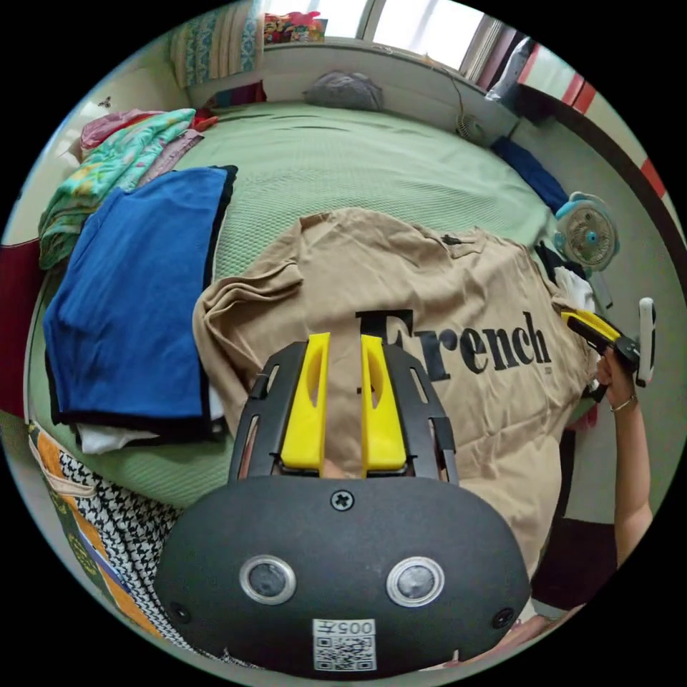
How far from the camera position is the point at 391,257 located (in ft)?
0.795

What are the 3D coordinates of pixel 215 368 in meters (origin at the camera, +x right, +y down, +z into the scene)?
(-0.115, 0.016, 0.154)

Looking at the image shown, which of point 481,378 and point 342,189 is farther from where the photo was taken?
point 342,189

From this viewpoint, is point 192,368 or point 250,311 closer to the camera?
point 192,368

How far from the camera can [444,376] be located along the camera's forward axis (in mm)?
217

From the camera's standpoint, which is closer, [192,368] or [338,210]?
[192,368]

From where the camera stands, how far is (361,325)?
21.5 cm

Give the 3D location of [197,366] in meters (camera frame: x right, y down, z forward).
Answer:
(-0.127, 0.015, 0.144)

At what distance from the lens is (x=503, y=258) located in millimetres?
271

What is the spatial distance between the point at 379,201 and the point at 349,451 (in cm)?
35.7

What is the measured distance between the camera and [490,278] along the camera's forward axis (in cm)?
26.0

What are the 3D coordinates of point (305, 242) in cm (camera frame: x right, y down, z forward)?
(-4.9, -13.1, 22.3)

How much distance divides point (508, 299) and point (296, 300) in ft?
1.093

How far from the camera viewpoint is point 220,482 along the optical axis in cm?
16.0

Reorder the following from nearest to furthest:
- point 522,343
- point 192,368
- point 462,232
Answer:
point 192,368, point 522,343, point 462,232

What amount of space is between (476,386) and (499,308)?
142 mm

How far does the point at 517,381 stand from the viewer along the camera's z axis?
22.9 centimetres

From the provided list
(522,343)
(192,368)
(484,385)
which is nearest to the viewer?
(192,368)

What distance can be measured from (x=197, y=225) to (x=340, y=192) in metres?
0.222

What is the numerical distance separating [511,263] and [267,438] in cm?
43.5

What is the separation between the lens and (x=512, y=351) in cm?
24.4

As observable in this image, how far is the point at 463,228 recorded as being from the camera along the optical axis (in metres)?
0.303
